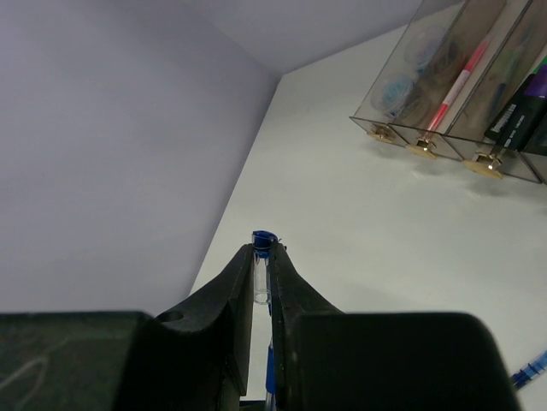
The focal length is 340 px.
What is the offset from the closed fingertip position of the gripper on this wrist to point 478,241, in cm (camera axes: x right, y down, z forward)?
(21.0, 1.5, 18.8)

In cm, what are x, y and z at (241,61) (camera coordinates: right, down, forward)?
(-8.4, -36.4, 83.5)

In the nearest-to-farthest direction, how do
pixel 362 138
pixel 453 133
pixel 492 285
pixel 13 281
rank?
pixel 492 285
pixel 453 133
pixel 362 138
pixel 13 281

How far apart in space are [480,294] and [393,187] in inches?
6.89

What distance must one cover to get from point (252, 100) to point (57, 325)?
2.877 ft

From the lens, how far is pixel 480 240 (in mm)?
336

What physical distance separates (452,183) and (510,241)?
0.308 ft

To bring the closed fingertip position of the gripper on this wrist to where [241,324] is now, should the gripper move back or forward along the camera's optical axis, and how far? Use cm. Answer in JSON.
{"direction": "back", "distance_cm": 3.7}

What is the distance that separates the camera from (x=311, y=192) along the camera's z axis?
582 mm

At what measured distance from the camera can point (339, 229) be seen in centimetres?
49.3

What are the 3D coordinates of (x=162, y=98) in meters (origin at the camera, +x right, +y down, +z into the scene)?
(-0.248, -0.243, 0.743)

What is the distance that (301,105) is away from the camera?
73.2 centimetres

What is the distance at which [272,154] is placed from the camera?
744 millimetres

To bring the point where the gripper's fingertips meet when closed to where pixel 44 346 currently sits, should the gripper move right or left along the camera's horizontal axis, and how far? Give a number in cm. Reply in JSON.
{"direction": "left", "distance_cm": 1.7}

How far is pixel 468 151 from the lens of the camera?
1.121ft

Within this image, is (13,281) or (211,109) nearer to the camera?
(13,281)

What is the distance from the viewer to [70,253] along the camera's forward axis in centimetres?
67.3

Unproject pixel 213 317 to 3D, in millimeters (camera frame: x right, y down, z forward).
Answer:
(-13, 23, 72)

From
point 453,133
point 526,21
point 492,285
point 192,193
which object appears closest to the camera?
point 492,285

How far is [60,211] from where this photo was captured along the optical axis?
65.8 centimetres

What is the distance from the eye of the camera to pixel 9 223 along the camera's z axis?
0.62 metres

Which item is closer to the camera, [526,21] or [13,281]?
[526,21]

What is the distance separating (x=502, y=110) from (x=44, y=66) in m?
0.74

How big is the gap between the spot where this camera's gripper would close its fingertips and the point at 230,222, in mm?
626

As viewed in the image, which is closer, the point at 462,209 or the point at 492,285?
the point at 492,285

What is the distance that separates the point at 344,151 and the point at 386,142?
8.3 centimetres

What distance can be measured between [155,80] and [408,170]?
0.57 metres
